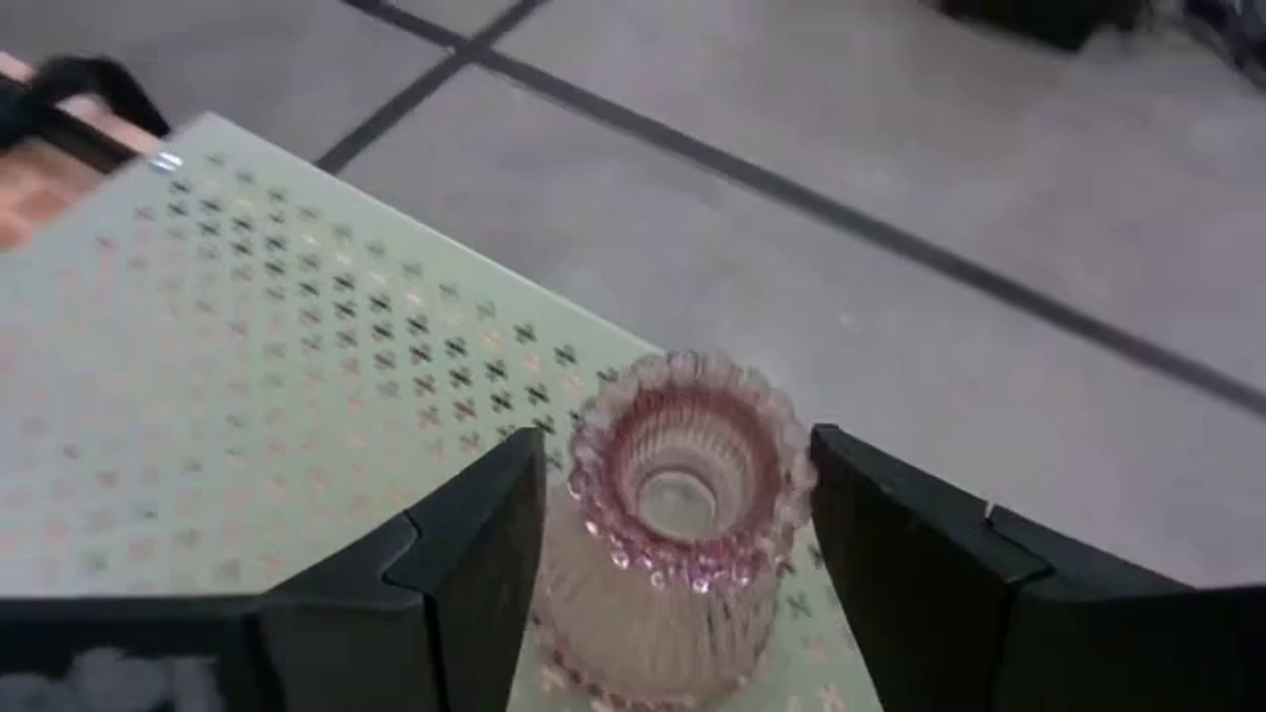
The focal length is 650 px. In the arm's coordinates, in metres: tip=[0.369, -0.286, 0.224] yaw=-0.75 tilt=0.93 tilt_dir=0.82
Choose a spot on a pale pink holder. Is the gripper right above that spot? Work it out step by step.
Pale pink holder: at (661, 556)
Spot straight below the gripper: (693, 465)
Error right in the image: about -0.006 m
Error up in the image: about -0.017 m
Image right, in the arm's axes = (cos(yaw), sin(yaw)) = (cos(-0.75), sin(-0.75)) = (0.732, -0.682)
Image up, in the arm's axes = (-sin(yaw), cos(yaw)) = (0.682, 0.732)
Move = error right * image right + error up * image up = -0.006 * (0.732, -0.682) + (-0.017) * (0.682, 0.732) = (-0.016, -0.008) m
Target = tip + move = (0.369, -0.286) + (-0.016, -0.008) = (0.353, -0.294) m
Length of the move = sqrt((-0.016)^2 + (-0.008)^2) = 0.018 m
Lined up (within 0.02 m)? 0.018 < 0.02, so yes
